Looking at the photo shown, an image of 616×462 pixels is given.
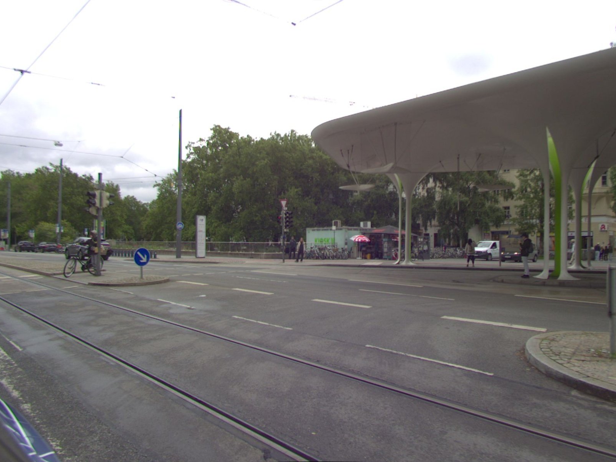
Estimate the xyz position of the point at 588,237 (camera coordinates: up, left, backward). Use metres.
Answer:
(-0.39, -16.40, -21.93)

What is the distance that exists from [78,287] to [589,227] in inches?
1001

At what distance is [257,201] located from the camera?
224 ft

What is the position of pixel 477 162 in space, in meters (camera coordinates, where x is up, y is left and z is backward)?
(4.30, -10.89, -24.40)

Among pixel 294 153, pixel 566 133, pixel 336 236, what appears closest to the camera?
pixel 566 133

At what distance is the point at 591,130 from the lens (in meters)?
13.9

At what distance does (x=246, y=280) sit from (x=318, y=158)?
2127 inches

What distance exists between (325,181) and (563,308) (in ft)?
195

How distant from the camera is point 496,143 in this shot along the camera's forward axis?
68.8 ft

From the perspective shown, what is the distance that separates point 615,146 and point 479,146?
669 cm

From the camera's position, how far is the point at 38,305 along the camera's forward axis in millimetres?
8521

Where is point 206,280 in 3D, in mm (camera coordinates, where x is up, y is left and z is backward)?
(-1681, 3543, -13523)

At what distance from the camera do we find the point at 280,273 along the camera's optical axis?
17.9 metres

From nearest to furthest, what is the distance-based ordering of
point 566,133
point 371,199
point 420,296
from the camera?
point 420,296
point 566,133
point 371,199

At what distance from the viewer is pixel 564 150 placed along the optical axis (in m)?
14.6

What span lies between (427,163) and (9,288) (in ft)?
68.9

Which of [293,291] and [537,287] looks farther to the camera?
[537,287]

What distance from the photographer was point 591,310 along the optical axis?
805 centimetres

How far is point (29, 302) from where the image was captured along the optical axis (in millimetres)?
9048

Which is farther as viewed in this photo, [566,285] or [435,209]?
[435,209]

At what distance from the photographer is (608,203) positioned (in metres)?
47.6

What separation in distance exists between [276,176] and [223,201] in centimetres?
1039
